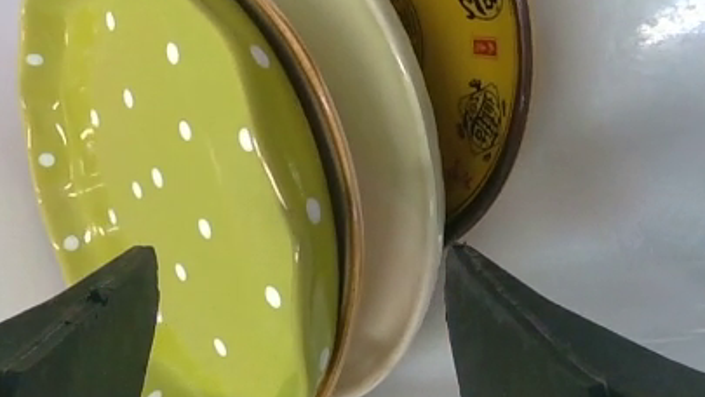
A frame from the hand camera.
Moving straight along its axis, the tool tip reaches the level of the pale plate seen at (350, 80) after 6.2 cm.
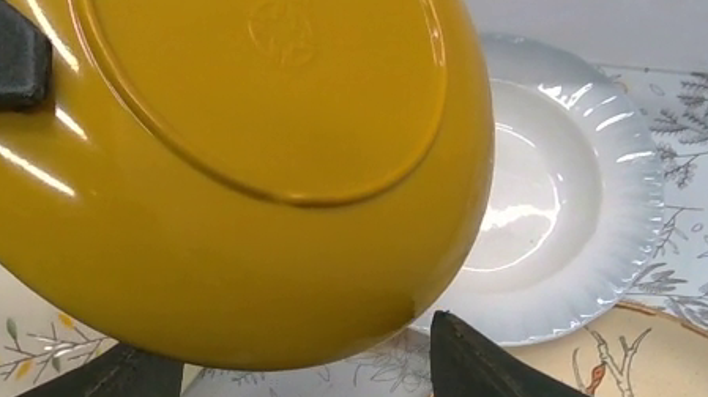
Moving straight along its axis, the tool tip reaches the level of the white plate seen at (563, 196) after 16.1 cm.
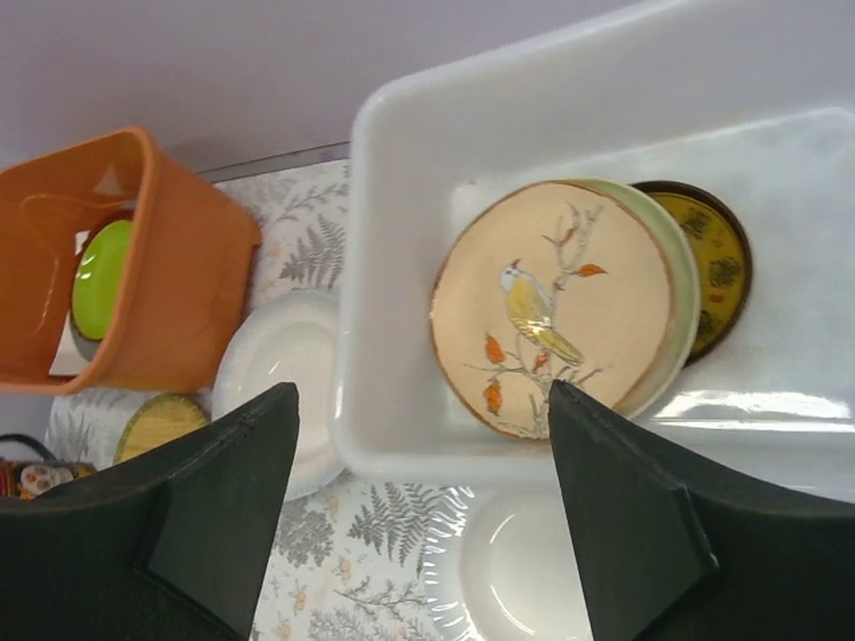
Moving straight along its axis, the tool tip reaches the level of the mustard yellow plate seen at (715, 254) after 20.0 cm.
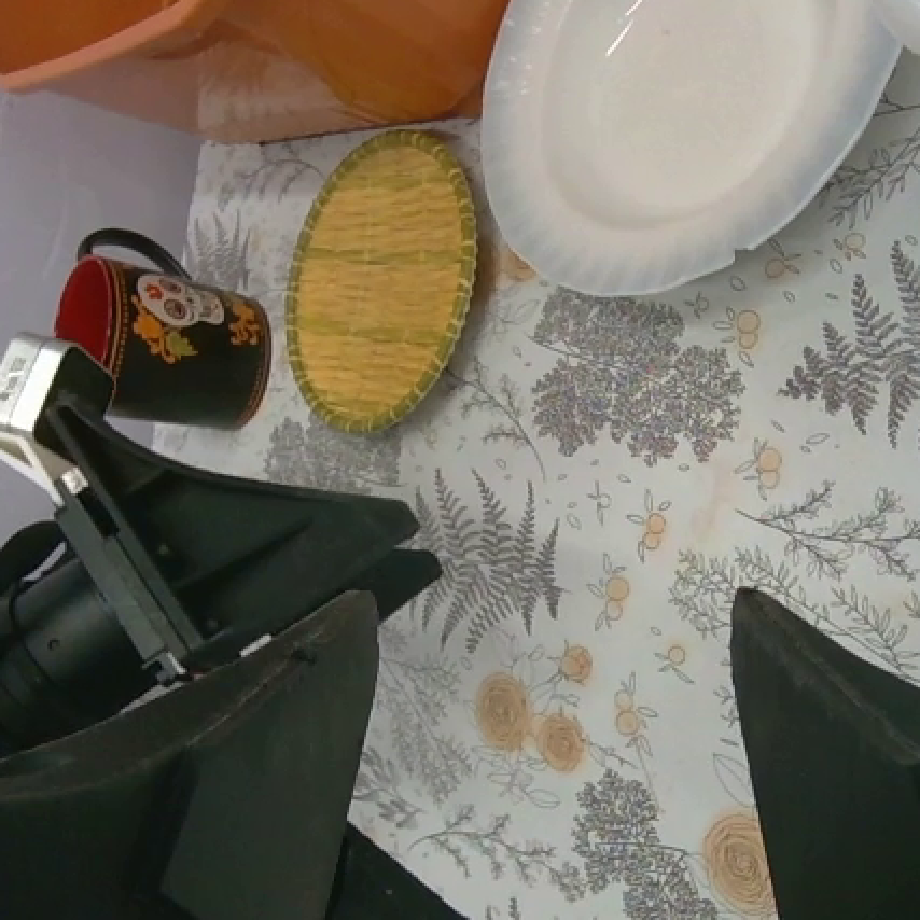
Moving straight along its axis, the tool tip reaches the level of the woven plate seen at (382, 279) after 35.2 cm.
